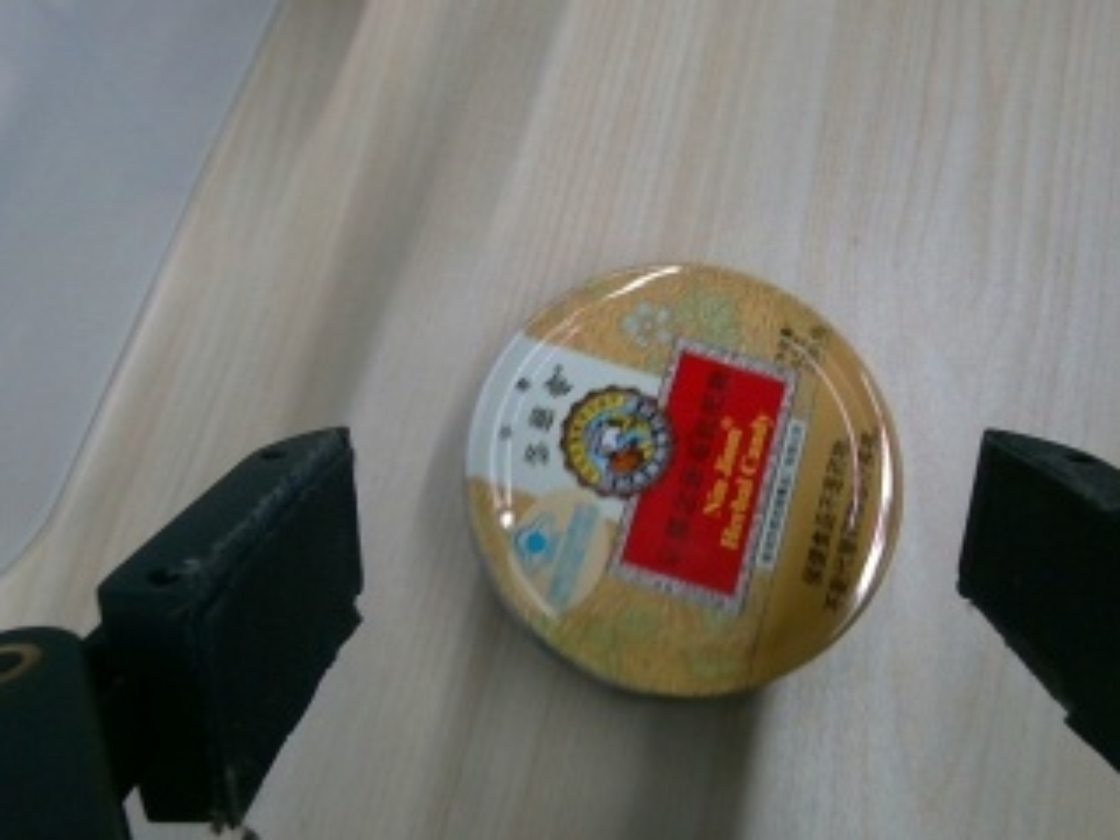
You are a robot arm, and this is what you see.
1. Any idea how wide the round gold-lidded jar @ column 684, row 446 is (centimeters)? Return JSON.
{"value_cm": 6.9}
